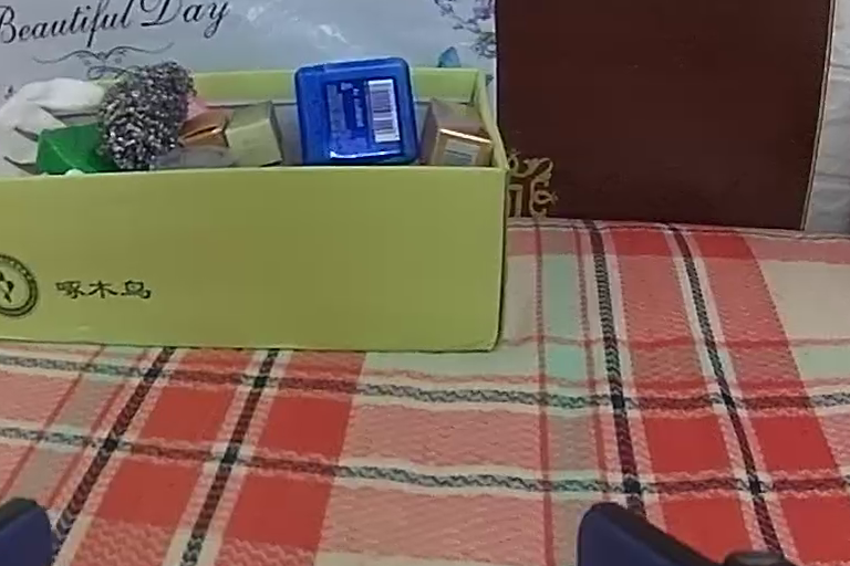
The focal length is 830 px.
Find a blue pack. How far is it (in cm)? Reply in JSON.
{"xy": [353, 112], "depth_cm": 39.5}
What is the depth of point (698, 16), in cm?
41.7
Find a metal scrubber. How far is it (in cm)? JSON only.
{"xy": [144, 129], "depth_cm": 38.3}
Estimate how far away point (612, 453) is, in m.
0.301
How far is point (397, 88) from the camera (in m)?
0.394
